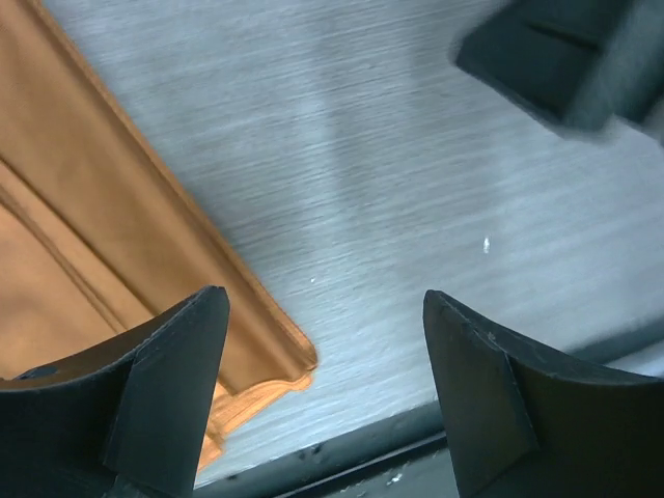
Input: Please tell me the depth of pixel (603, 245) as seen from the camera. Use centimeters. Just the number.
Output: 27.5
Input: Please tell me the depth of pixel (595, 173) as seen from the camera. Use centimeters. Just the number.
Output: 26.0
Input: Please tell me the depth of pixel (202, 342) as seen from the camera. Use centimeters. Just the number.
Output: 11.9
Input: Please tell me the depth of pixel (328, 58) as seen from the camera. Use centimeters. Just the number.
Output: 20.7
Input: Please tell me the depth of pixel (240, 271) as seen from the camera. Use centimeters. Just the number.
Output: 22.1
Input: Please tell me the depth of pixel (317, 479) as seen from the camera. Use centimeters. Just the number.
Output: 27.0
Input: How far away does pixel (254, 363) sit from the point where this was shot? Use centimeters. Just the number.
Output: 23.1
